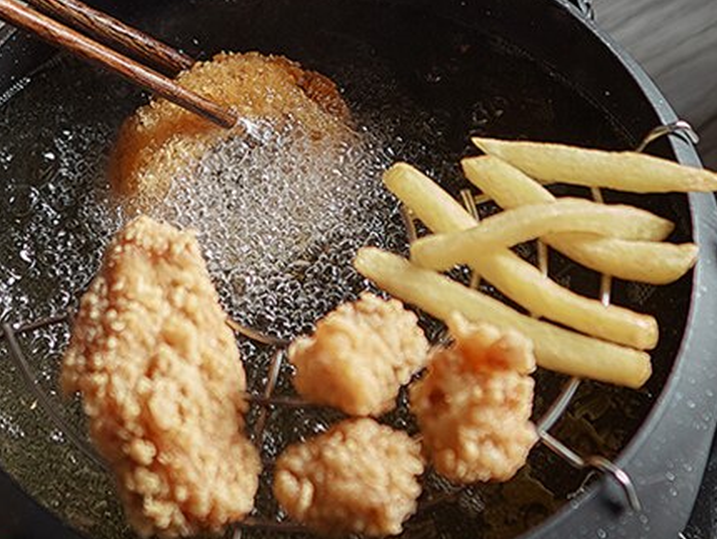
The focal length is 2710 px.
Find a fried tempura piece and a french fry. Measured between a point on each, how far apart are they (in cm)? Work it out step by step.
Fried tempura piece: pixel (164, 386), depth ≈ 66.9 cm
French fry: pixel (509, 317), depth ≈ 68.0 cm
Difference in the image plane ≈ 8.8 cm
Depth difference = 68.0 - 66.9 = 1.1 cm
Distance = √(difference in the image plane² + depth difference²) = √(8.8² + 1.1²) = 8.9 cm
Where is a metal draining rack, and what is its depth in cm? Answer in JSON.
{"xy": [282, 401], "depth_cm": 70.2}
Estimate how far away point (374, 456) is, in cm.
66.6
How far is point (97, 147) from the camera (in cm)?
77.0
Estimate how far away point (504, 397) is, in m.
0.658
